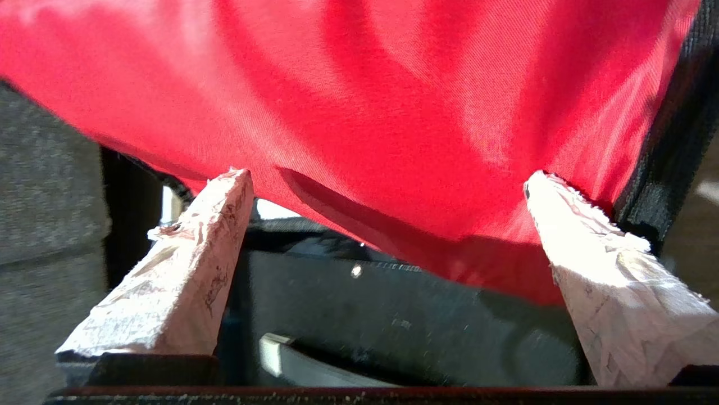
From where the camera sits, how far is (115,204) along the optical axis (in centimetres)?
59.6

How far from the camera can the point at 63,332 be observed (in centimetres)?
55.1

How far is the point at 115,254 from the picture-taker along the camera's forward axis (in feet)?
1.99

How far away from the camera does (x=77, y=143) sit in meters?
0.52

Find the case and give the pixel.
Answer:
[392,320]
